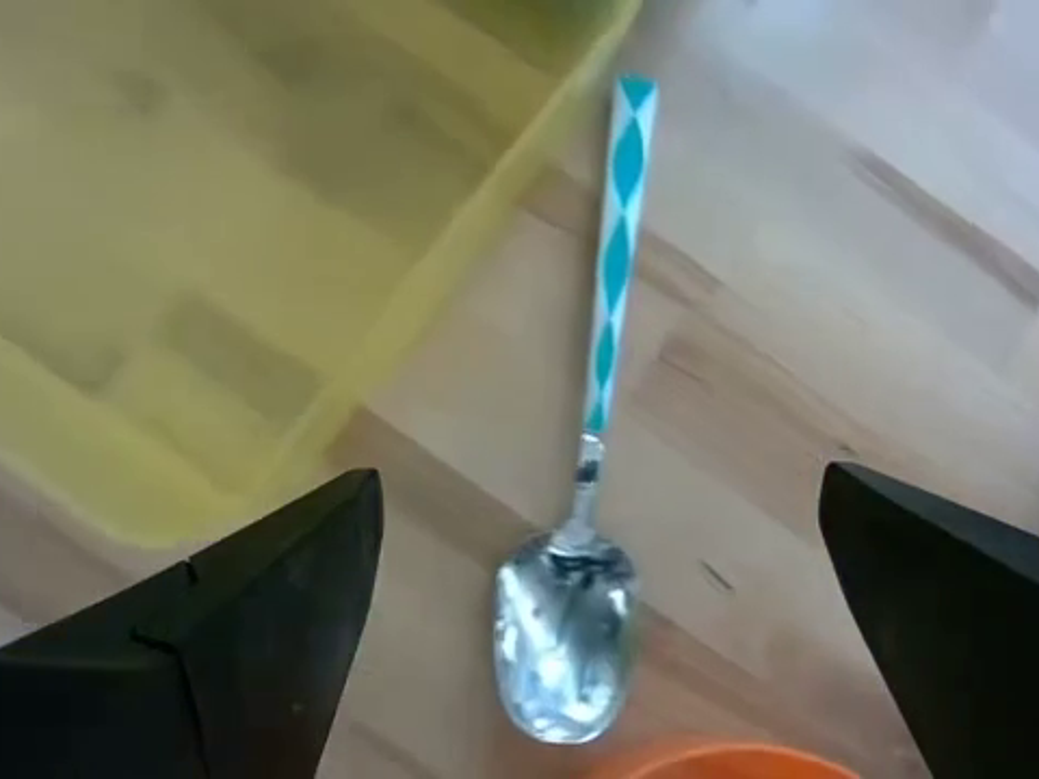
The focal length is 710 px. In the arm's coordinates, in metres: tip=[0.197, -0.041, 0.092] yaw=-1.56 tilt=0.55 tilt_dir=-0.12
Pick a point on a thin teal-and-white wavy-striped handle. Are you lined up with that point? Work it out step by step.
Thin teal-and-white wavy-striped handle: at (635, 89)
Going straight down, the gripper lands at: (559, 517)
Gap right in the picture ≈ 0.026 m
Gap up in the picture ≈ 0.144 m
Picture right, in the arm's axes = (cos(yaw), sin(yaw)) = (cos(-1.56), sin(-1.56)) = (0.011, -1.000)
Picture up, in the arm's axes = (-sin(yaw), cos(yaw)) = (1.000, 0.011)
Move = gap right × picture right + gap up × picture up = 0.026 × (0.011, -1.000) + 0.144 × (1.000, 0.011) = (0.144, -0.024) m
New position = tip + move = (0.197, -0.041) + (0.144, -0.024) = (0.341, -0.065) m
Distance to move = √(0.144² + (-0.024)²) = 0.146 m
Lined up (within 0.02 m)? 0.146 ≥ 0.02, so no
